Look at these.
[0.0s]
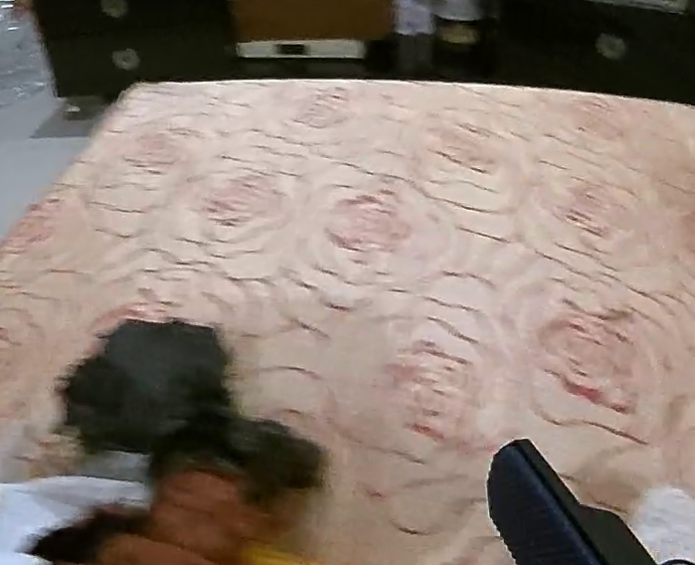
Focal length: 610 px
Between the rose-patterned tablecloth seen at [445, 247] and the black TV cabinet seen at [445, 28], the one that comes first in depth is the rose-patterned tablecloth.
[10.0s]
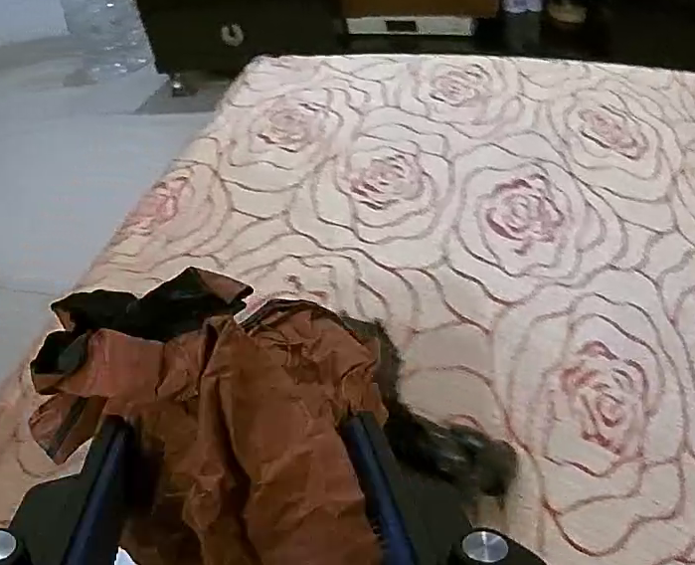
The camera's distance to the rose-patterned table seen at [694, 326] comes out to 29 centimeters.
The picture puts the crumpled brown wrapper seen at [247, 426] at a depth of 10 centimeters.
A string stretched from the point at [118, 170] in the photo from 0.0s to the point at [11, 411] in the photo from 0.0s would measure 25 centimeters.
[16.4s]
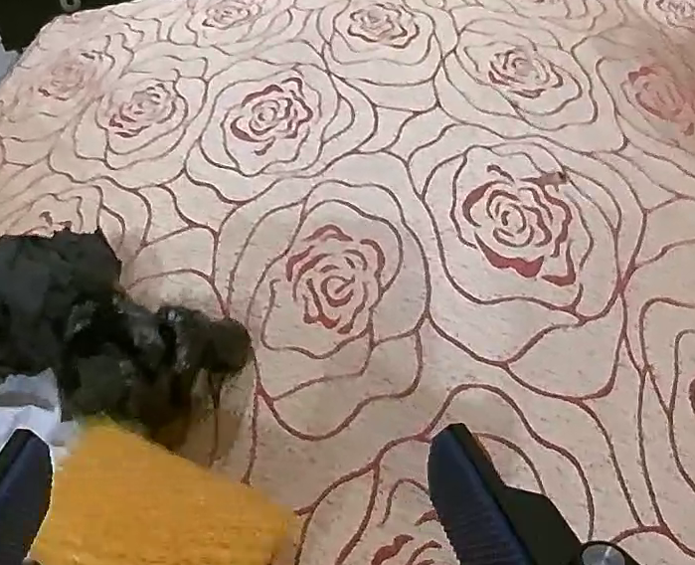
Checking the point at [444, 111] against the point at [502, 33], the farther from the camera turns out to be the point at [502, 33].
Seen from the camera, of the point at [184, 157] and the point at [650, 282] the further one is the point at [184, 157].
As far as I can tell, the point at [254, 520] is 18 centimeters from the camera.
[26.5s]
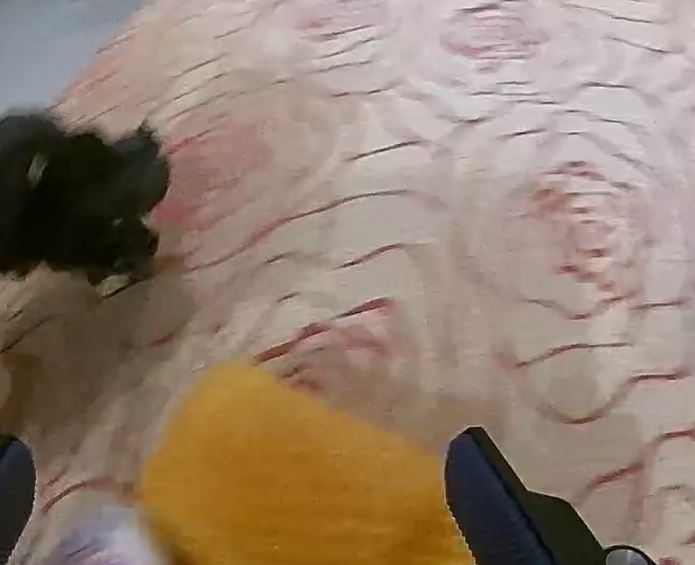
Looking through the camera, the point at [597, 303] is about 19 centimeters away.
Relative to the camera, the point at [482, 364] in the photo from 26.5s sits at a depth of 19 centimeters.
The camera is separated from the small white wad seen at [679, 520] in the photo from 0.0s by 22 centimeters.
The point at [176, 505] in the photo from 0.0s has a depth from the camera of 19 centimeters.
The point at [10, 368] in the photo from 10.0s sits 88 centimeters from the camera.
